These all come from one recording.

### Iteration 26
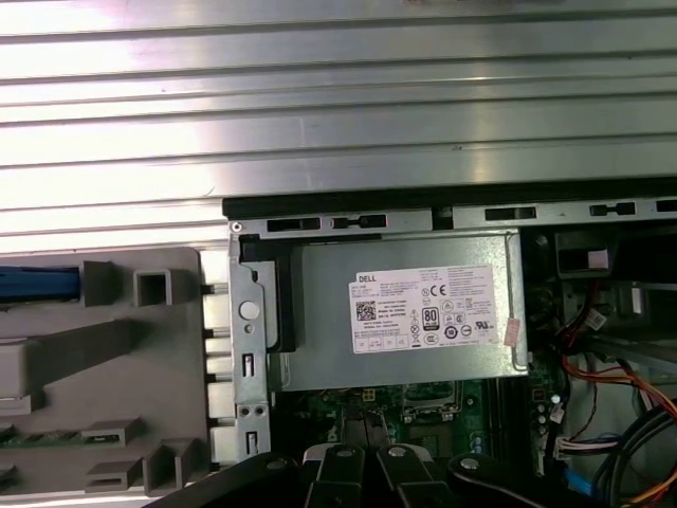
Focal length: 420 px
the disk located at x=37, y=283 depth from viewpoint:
286 millimetres
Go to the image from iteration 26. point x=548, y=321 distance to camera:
351 millimetres
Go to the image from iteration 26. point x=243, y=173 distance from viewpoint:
380 millimetres

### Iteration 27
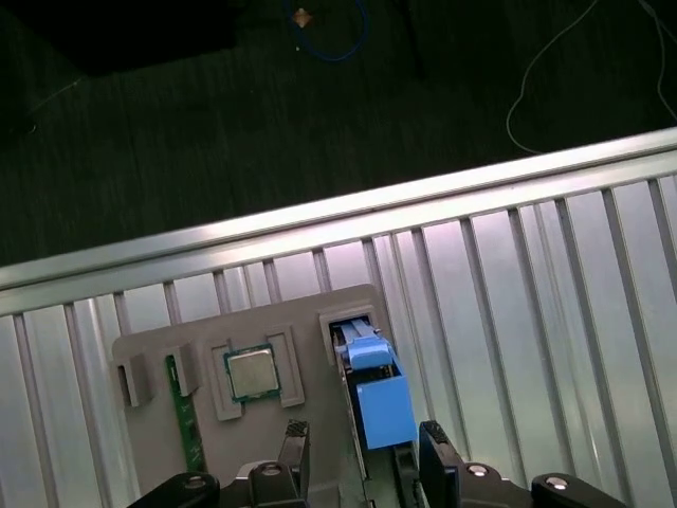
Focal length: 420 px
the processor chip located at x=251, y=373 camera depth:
300 millimetres
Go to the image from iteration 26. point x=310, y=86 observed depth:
384 millimetres
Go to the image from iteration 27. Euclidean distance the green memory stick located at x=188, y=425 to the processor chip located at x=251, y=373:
56 millimetres
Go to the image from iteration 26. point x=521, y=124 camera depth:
387 millimetres
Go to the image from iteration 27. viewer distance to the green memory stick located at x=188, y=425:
293 millimetres
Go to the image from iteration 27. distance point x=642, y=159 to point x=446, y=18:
1043 millimetres
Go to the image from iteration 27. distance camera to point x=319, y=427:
311 millimetres
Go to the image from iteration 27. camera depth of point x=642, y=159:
335 millimetres
